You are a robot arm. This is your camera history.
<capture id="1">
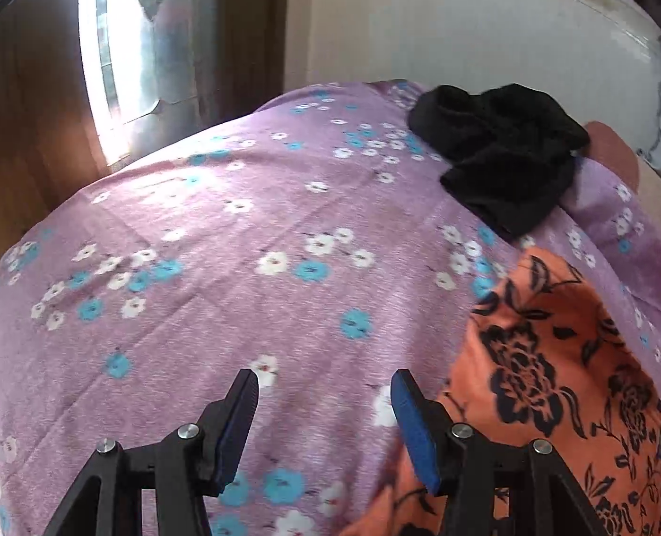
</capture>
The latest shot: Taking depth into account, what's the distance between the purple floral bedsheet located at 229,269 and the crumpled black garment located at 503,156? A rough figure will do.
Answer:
33 centimetres
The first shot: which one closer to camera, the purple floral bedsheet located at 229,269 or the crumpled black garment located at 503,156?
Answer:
The purple floral bedsheet
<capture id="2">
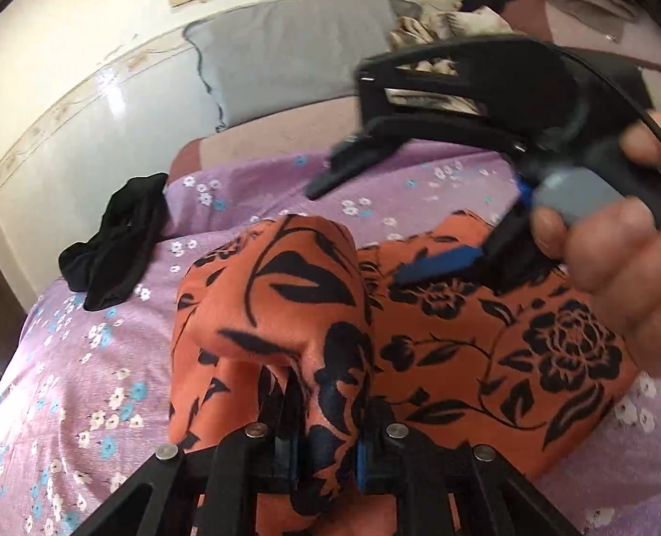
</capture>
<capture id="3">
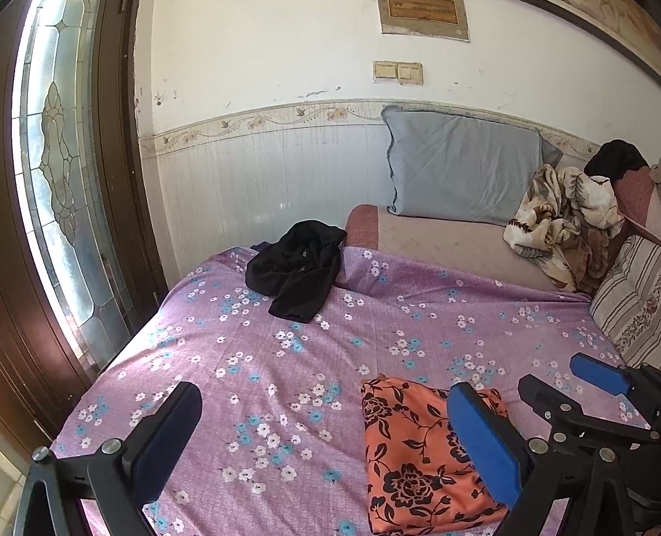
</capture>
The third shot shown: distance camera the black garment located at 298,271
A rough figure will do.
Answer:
78 centimetres
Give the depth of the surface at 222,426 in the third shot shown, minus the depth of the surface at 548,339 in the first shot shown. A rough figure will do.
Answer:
25 centimetres
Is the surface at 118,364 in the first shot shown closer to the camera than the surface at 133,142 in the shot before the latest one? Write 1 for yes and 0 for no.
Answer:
1
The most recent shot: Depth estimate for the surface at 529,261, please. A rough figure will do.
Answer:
74 centimetres
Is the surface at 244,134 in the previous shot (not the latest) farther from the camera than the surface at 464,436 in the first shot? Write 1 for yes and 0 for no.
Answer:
1
